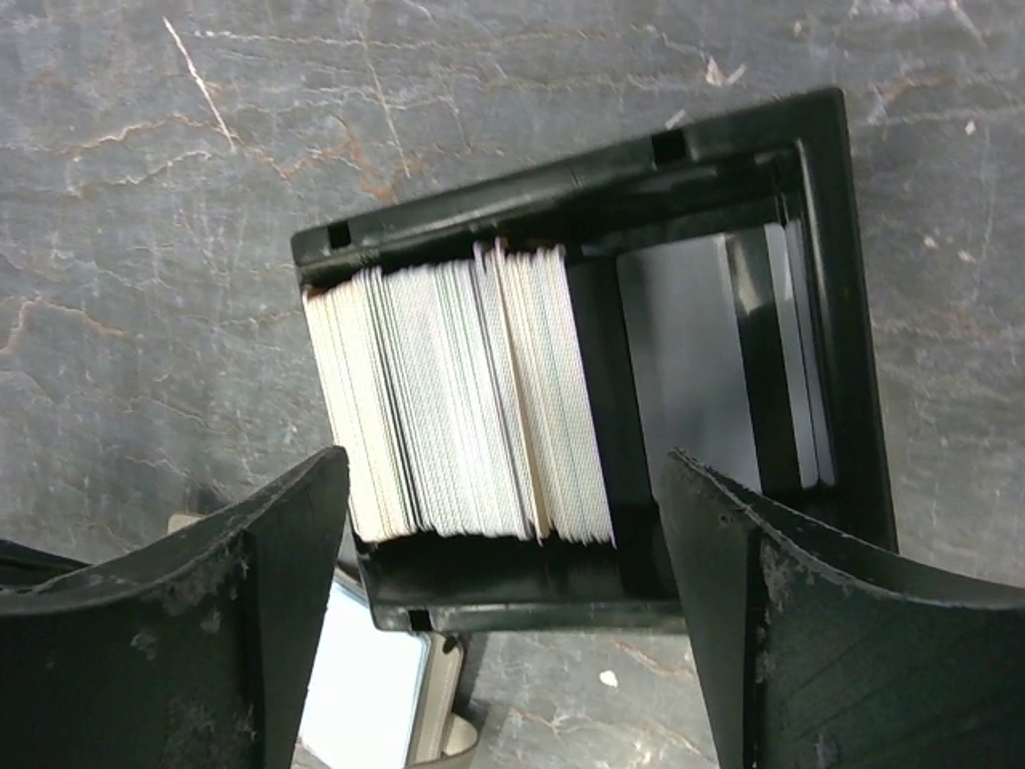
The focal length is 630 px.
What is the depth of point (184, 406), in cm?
31.2
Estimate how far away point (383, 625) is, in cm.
18.8
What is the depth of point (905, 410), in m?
0.20
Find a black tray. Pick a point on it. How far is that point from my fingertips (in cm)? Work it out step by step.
Where the fingertips would meet: pixel (500, 461), depth: about 14.9 cm
Black tray: pixel (748, 185), depth: about 16.2 cm
Ahead = object depth - fingertip depth = 16.2 - 14.9 = 1.3 cm
Right of the fingertips: about 6.4 cm
Down from the fingertips: about -7.0 cm
Straight-line distance = sqrt(ahead^2 + right^2 + down^2) = sqrt(1.3^2 + 6.4^2 + (-7.0)^2) = 9.6 cm
